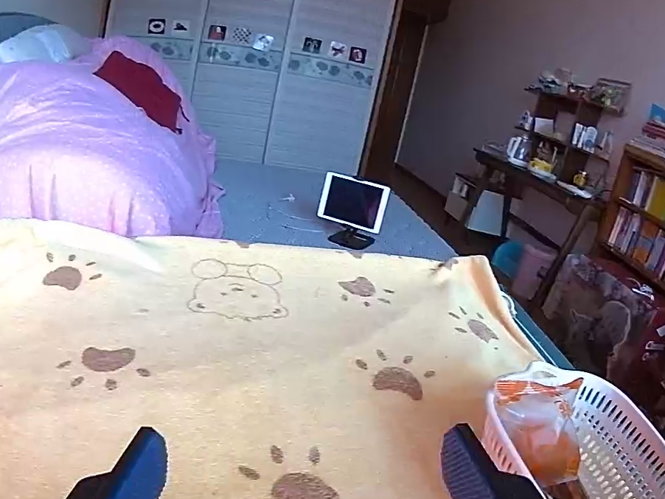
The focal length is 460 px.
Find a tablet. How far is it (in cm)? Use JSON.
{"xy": [354, 200], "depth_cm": 154.7}
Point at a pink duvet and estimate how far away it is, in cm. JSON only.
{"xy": [51, 158], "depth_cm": 86.8}
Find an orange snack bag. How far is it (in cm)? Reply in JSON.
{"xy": [545, 434], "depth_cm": 26.5}
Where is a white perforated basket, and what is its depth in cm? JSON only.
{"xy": [633, 475], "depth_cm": 28.4}
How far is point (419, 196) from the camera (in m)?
4.252
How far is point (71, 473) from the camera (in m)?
0.243
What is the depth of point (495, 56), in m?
3.410
